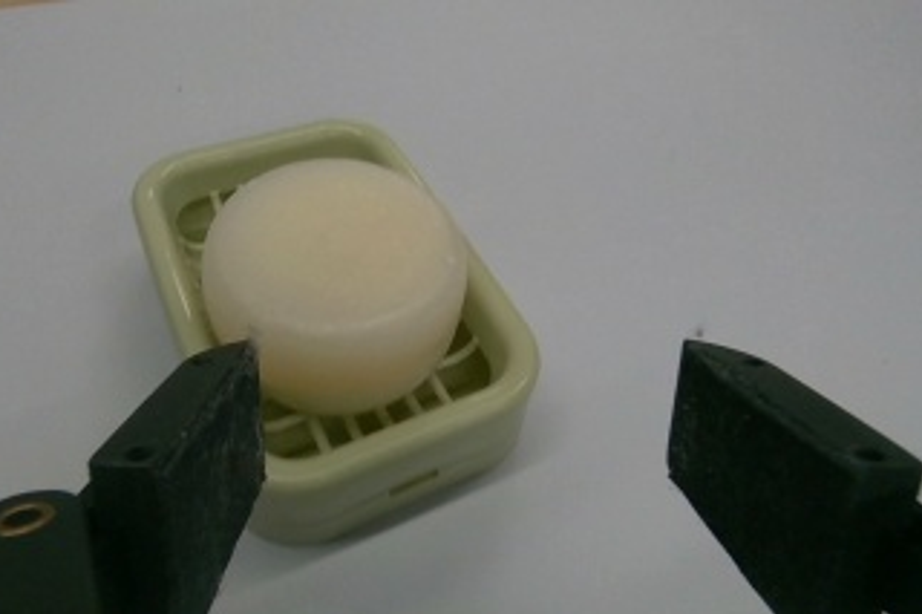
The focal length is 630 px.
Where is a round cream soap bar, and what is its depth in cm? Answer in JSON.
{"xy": [335, 260], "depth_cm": 14.9}
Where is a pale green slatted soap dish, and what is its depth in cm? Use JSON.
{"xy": [352, 465], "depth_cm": 14.0}
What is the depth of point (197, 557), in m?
0.073
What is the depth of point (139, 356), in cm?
18.9
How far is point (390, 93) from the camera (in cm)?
27.8
